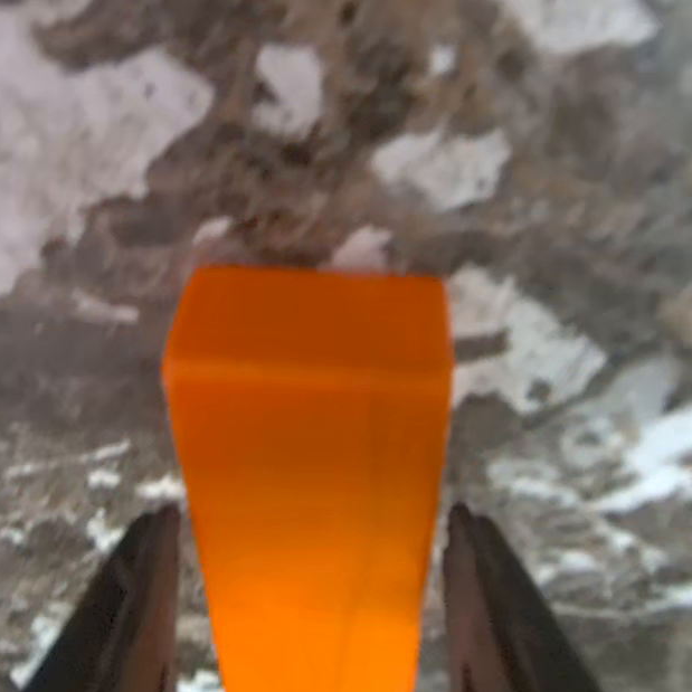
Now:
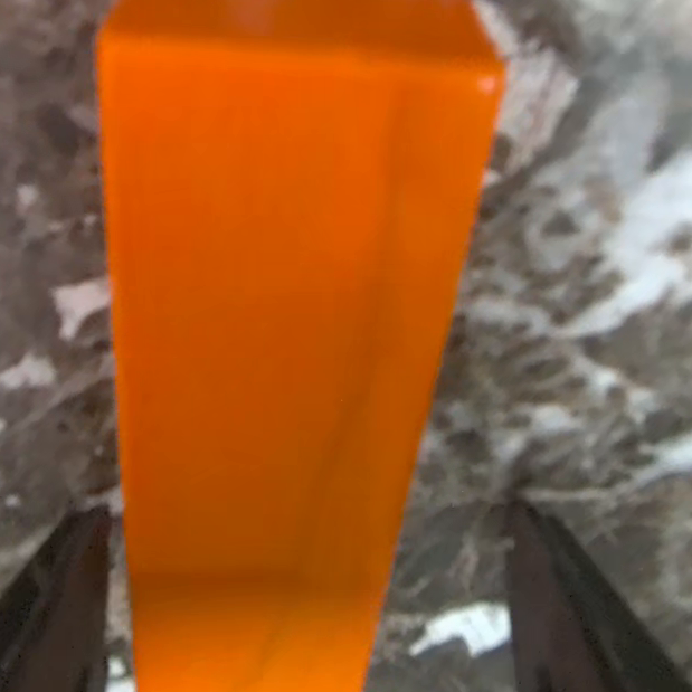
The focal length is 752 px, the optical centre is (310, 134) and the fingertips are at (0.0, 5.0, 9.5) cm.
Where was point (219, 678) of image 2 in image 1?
out of view
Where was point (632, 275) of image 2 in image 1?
[647, 476]
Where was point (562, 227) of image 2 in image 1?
[591, 441]
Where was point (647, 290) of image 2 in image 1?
[660, 486]
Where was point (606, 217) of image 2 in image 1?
[627, 438]
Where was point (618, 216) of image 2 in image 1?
[637, 438]
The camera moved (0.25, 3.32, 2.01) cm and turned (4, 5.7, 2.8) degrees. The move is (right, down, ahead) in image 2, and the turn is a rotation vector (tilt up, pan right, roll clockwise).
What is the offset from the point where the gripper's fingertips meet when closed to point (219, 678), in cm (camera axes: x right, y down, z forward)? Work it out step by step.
In image 1: out of view, so can't triangulate
Depth ≈ 9.3 cm
Right of the camera ≈ -1.1 cm
Down from the camera ≈ 6.3 cm
From the fingertips = (right, down, depth) − fingertips = (-1.1, 6.3, 9.3) − (0.0, 5.0, 9.5) = (-1.1, 1.3, -0.2) cm
If I closed now, would that point be between the fingertips? maybe
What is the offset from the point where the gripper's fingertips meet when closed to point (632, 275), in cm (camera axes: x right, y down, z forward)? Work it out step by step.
In image 1: (647, 476)
Lens distortion: small, but non-square pixels can throw off triangulation
Depth ≈ 8.1 cm
Right of the camera = (x − centre x) × depth / focal length = (632 − 310) × 8.1 / 752 = 3.5 cm
Down from the camera = (y − centre y) × depth / focal length = (275 − 134) × 8.1 / 752 = 1.5 cm
From the fingertips = (right, down, depth) − fingertips = (3.5, 1.5, 8.1) − (0.0, 5.0, 9.5) = (3.5, -3.5, -1.4) cm
If I closed now, would that point be between the fingertips? no
